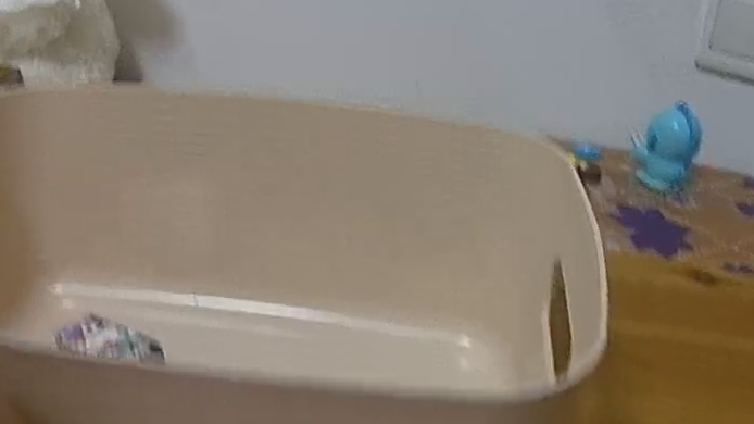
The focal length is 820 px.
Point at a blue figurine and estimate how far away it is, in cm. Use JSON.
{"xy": [668, 146], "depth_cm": 60.2}
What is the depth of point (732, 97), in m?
0.66
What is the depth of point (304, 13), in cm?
65.0
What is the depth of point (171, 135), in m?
0.36
